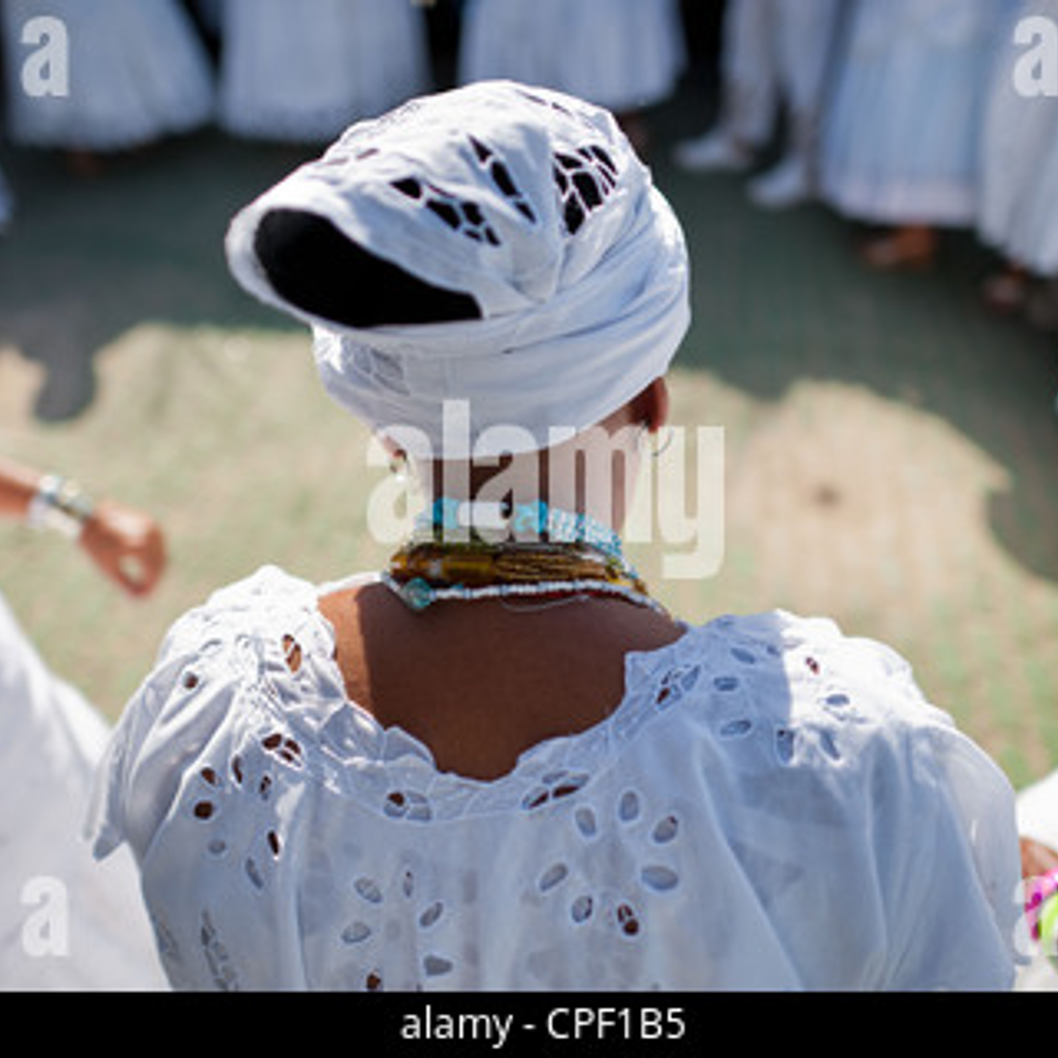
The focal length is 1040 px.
[request] is the person in white dress at <527, 639> thinner than 0.21 m across
[reply] No
[request] In terms of distance to the camera, which is greater: the white turban headwrap or the person in white dress at <527, 639>?
[reply] The person in white dress
[request] Need depth of the white embroidered blouse from the camera. (Unit: m)
[reply] Around 0.521 m
[request] width of the white turban headwrap? (Unit: m)
[reply] Around 0.231 m
